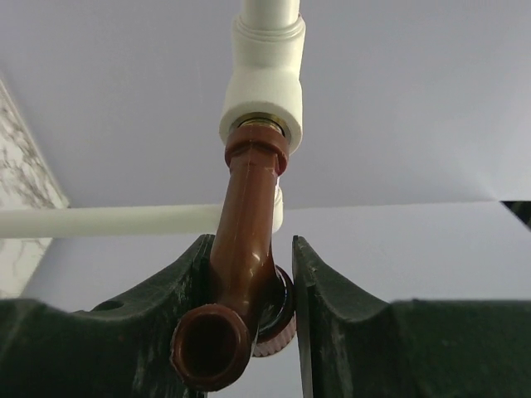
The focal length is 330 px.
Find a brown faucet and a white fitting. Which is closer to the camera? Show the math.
Brown faucet: at (238, 269), depth ≈ 10.1 cm
White fitting: at (270, 28), depth ≈ 12.6 cm
Depths: 10.1 < 12.6
Closer to the camera: brown faucet
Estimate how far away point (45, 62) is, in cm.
48.1
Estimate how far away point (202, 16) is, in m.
0.456
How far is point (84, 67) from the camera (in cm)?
49.1
